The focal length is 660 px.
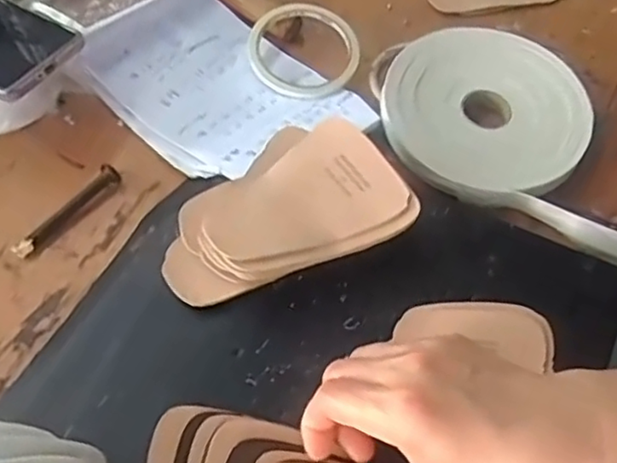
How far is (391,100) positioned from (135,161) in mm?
198

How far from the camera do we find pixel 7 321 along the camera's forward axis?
17.63 inches

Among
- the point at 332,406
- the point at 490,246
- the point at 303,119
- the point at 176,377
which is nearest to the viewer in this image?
the point at 332,406

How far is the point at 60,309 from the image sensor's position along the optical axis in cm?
45.0

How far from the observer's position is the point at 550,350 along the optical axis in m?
0.37

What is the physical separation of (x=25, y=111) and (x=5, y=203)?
0.08 meters

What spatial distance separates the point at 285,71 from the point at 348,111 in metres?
0.08

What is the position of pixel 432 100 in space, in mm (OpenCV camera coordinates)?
(99, -102, 504)

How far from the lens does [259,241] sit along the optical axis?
0.41 meters

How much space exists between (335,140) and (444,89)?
118mm

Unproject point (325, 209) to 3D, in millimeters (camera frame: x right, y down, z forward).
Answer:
(13, -14, 424)

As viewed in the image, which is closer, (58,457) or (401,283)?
(58,457)

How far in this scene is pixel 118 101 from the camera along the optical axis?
539 millimetres

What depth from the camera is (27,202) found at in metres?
0.50

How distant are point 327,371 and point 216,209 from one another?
14.2 cm

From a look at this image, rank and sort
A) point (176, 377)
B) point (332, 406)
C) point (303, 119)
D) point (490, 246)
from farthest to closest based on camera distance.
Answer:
point (303, 119), point (490, 246), point (176, 377), point (332, 406)

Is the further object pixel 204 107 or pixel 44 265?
pixel 204 107

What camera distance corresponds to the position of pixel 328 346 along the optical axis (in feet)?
1.31

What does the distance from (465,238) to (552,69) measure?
179mm

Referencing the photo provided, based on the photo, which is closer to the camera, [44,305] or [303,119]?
[44,305]

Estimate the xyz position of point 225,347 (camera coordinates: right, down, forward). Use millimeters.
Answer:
(-47, 70, 404)

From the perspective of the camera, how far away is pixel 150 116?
0.53 meters

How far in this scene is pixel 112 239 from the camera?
0.48m
